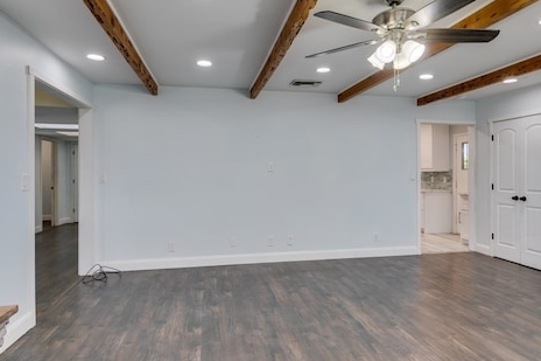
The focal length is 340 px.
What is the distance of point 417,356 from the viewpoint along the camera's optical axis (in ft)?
7.97

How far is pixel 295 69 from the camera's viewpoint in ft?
13.0

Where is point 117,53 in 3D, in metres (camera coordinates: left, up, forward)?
(1.52, 1.27, 3.37)

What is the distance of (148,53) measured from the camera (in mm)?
3435

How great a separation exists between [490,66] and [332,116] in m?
2.12

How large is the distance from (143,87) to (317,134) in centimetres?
260

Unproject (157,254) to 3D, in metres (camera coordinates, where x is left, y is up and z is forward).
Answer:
(1.56, -1.01, 4.77)

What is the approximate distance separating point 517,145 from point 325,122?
9.15 feet

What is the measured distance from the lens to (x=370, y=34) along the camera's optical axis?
2.92 m

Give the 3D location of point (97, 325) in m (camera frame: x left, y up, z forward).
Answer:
(1.50, -1.25, 3.01)

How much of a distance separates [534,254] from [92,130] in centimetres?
625

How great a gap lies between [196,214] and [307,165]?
1.79m

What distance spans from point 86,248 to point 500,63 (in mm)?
5486

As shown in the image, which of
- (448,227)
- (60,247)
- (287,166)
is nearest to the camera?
(287,166)

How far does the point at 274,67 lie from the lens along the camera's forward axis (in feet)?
11.2

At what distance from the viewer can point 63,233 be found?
7482 millimetres

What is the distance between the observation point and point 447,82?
4479mm

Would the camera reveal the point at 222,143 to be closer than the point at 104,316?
No

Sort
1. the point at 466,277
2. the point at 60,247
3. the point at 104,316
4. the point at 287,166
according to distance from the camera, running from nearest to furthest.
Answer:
the point at 104,316, the point at 466,277, the point at 287,166, the point at 60,247

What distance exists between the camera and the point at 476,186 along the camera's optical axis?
18.2 ft

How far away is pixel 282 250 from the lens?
5089mm

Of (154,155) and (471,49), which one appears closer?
(471,49)

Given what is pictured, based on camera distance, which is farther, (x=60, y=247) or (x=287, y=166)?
(x=60, y=247)
